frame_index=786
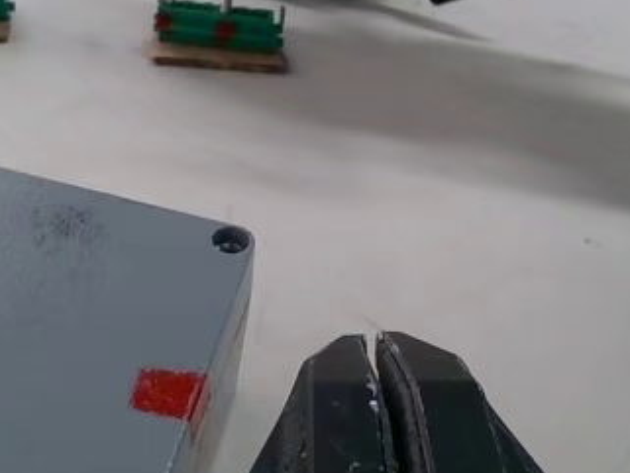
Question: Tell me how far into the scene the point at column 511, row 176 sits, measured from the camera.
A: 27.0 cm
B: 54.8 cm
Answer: A

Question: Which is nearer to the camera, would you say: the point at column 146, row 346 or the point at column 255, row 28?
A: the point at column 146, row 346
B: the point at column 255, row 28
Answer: A

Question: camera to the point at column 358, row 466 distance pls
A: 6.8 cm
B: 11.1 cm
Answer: A

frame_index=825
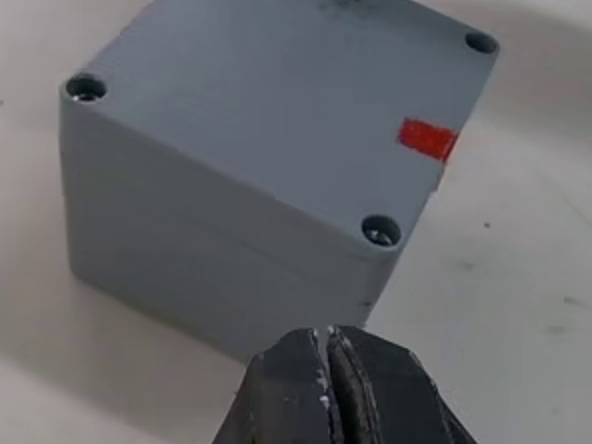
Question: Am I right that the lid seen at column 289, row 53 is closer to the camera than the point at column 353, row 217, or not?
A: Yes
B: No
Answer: B

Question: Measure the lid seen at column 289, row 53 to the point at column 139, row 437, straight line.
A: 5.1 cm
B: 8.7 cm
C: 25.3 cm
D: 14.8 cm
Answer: B

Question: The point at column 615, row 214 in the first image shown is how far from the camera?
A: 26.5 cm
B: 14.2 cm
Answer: A

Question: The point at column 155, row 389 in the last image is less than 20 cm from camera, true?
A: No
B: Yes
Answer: B

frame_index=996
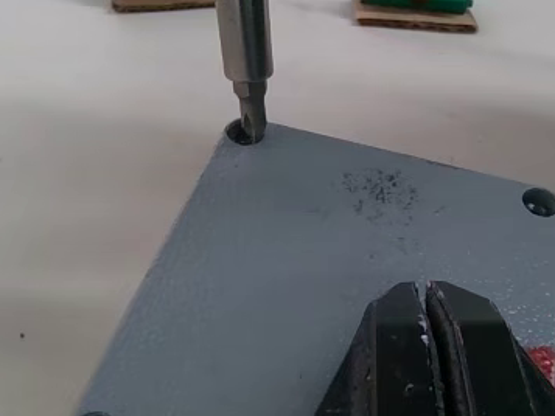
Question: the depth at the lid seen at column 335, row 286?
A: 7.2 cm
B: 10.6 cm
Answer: B

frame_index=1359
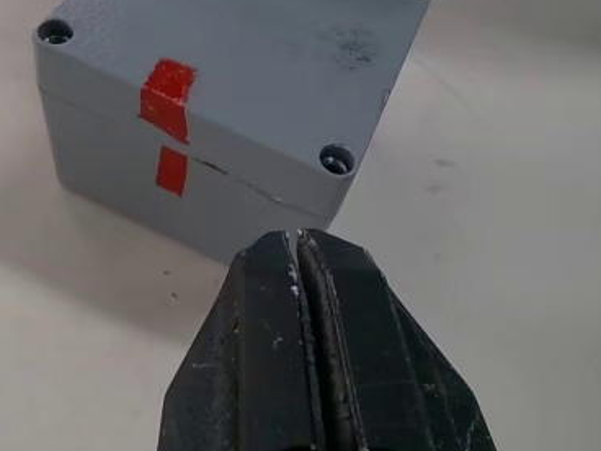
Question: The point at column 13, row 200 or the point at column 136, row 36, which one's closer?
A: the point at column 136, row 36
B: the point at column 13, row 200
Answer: A

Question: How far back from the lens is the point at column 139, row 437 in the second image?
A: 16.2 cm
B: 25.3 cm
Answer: A

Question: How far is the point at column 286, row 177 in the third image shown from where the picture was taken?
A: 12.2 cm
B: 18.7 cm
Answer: A

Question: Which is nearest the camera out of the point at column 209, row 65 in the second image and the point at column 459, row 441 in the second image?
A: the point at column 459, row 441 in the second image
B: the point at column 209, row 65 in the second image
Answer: A

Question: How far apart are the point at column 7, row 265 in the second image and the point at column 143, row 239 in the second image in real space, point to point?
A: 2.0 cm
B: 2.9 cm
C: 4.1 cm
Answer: C

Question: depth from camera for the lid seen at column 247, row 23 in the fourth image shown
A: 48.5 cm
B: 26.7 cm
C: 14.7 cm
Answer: C

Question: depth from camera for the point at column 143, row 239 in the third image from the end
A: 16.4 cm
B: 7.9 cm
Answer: A

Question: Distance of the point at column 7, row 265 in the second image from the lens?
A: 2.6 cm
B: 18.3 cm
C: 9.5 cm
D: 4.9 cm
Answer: B

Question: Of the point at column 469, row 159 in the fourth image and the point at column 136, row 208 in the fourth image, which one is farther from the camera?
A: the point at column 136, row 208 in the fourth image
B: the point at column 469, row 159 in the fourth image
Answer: B

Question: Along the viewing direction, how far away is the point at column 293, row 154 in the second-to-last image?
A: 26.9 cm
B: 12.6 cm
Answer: B

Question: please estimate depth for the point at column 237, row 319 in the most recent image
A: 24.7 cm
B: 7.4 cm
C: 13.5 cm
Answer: B

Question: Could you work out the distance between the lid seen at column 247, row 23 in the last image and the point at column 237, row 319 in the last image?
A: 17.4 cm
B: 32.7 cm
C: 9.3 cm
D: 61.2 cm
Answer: C

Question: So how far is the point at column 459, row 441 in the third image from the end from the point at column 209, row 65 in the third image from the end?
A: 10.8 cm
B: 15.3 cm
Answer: A

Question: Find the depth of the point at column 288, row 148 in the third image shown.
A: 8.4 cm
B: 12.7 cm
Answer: B

